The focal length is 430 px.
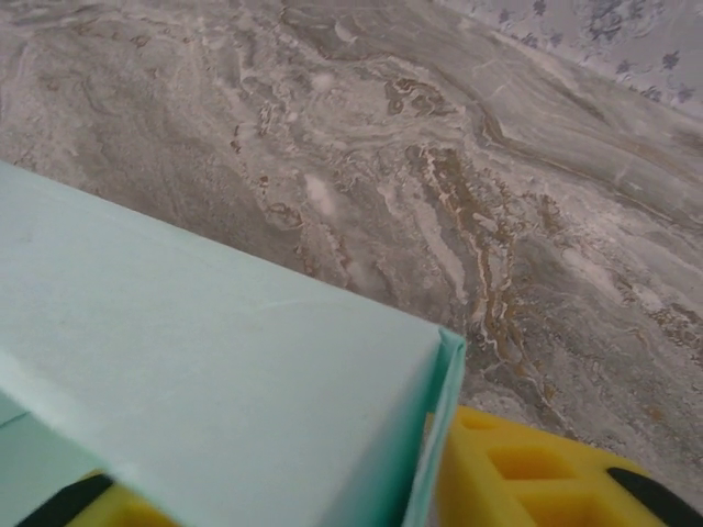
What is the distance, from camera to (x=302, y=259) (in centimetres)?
22.2

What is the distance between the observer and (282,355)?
0.08m

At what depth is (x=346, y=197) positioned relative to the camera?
0.816 ft

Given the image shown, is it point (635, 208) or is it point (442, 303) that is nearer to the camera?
point (442, 303)

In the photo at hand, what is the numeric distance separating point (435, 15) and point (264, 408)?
0.41 m

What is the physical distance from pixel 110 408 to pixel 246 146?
22.2 cm

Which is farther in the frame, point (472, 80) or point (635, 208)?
point (472, 80)

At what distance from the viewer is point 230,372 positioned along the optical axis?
0.07m

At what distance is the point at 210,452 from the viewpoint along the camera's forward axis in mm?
62

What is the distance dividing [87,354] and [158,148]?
8.37 inches

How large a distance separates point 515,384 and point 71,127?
29.0 cm

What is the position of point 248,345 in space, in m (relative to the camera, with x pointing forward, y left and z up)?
(0.081, 0.020, -0.015)

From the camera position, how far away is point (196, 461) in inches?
2.40

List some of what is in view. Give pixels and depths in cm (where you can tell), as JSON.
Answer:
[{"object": "side wall", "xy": [434, 440]}, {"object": "panel", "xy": [199, 351], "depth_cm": 7.9}]

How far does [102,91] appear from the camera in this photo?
282 mm

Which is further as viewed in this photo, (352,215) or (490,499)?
(352,215)

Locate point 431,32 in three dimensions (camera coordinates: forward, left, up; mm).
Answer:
(364, -67, 198)

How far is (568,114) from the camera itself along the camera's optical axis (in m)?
0.32
